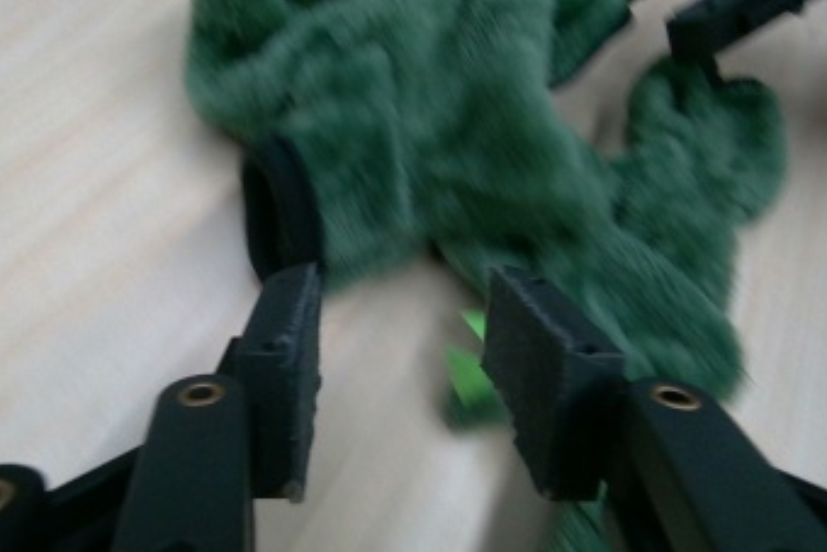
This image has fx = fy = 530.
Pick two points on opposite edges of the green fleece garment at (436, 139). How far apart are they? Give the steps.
Actual size ≈ 21.8 cm
Opposite edges: (188, 84), (760, 211)
Apparent size = √((760 - 188)² + (211 - 84)²) = 586 px
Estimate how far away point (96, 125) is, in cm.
19.6
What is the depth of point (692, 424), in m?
0.063
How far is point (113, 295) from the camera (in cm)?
16.4
